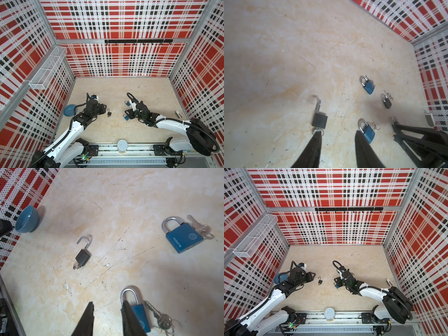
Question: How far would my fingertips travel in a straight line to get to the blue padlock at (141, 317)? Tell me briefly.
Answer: The distance separating the blue padlock at (141, 317) from the fingertips is 3.6 in.

